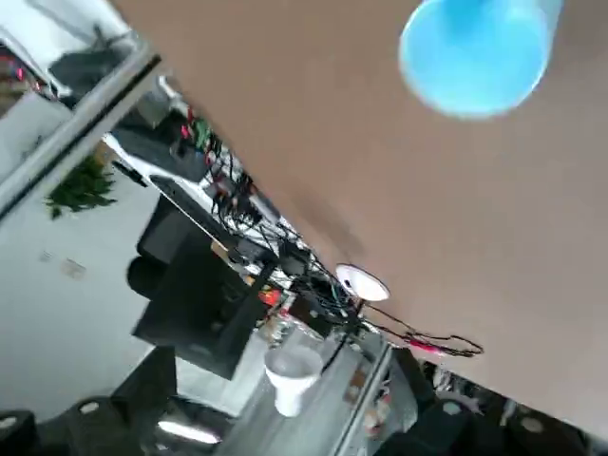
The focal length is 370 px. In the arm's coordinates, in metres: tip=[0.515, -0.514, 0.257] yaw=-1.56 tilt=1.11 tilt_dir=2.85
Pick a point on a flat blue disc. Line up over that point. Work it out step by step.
Flat blue disc: at (475, 52)
Going straight down, the gripper lands at: (466, 52)
Offset right in the picture ≈ 0.005 m
Offset up in the picture ≈ 0.000 m
Picture right, in the arm's axes = (cos(yaw), sin(yaw)) = (cos(-1.56), sin(-1.56)) = (0.011, -1.000)
Picture up, in the arm's axes = (-sin(yaw), cos(yaw)) = (1.000, 0.011)
Move = offset right × picture right + offset up × picture up = 0.005 × (0.011, -1.000) + 0.000 × (1.000, 0.011) = (0.000, -0.005) m
Goal = tip + move = (0.515, -0.514) + (0.000, -0.005) = (0.515, -0.519) m
Length of the move = √(0.000² + (-0.005)²) = 0.005 m
Lined up to begin with (within 0.02 m)? 0.005 < 0.02, so yes
